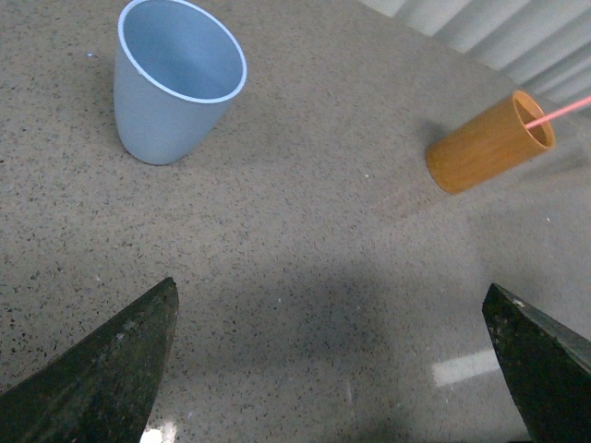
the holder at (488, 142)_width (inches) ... 2.9
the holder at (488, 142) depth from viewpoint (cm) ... 42.9
